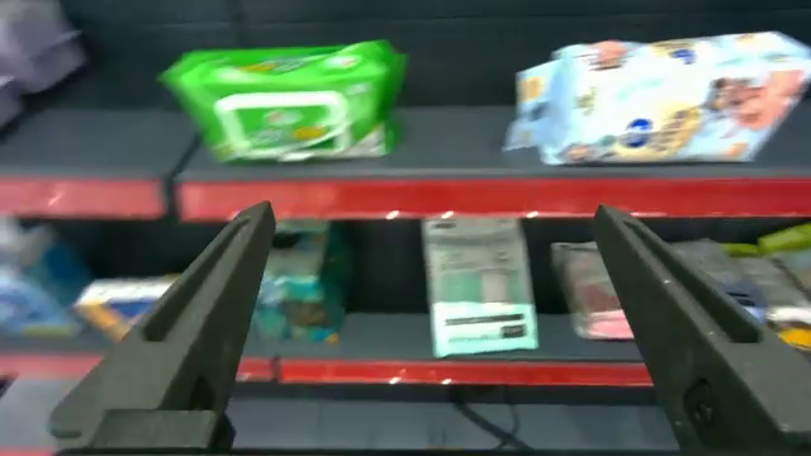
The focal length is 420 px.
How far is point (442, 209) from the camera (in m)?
0.433
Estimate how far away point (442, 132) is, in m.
0.477
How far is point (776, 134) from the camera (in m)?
0.436
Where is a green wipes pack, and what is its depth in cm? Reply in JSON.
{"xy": [285, 103], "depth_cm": 38.3}
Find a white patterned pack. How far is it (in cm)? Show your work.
Location: (659, 94)
Endpoints: (657, 41), (659, 162)
Span in pixels = √((659 - 657)² + (162 - 41)²) = 121 px
Actual span ≈ 11.2 cm
Depth = focal length · actual span / span in pixels = 420 · 11.2 / 121 = 38.9 cm
